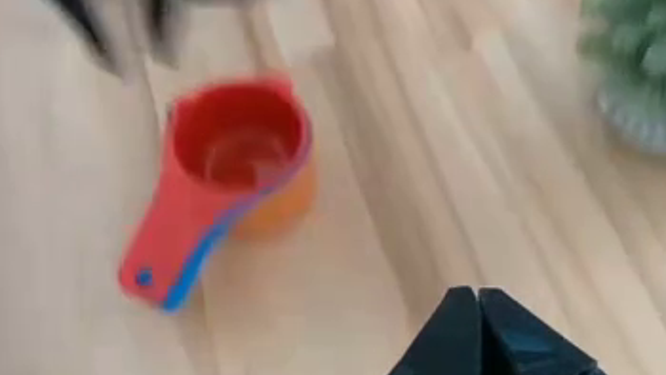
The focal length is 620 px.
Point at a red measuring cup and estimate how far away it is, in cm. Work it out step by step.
Location: (238, 174)
Opposite edges: (160, 173), (298, 217)
Size in the image = √((298 - 160)² + (217 - 173)²) = 145 px
Real size ≈ 8.4 cm
Distance from the camera = focal length × real size / size in the image = 620 × 8.4 / 145 = 35.9 cm
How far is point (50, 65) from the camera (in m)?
0.433
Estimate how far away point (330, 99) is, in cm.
43.3
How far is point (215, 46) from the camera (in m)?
0.448
